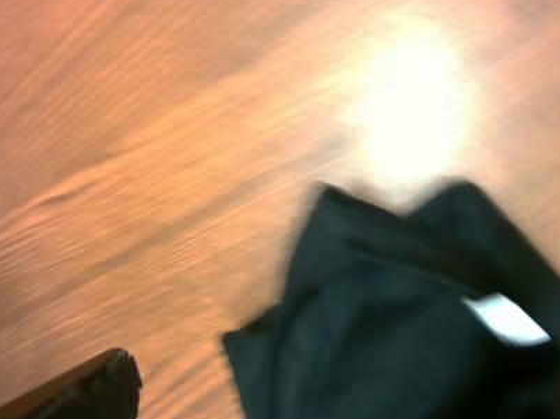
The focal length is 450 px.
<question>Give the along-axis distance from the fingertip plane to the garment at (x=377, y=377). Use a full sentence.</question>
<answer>The forward offset of the garment at (x=377, y=377) from the gripper's fingertips along the gripper's axis is 16.6 cm.</answer>
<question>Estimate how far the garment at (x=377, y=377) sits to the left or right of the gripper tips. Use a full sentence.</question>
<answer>To line the gripper up with the garment at (x=377, y=377), it needs to move 2.0 cm to the right.</answer>
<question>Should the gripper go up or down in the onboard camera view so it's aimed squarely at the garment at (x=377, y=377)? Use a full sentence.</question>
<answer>To point straight at the garment at (x=377, y=377), the robot's hand shifts in its camera picture down.</answer>
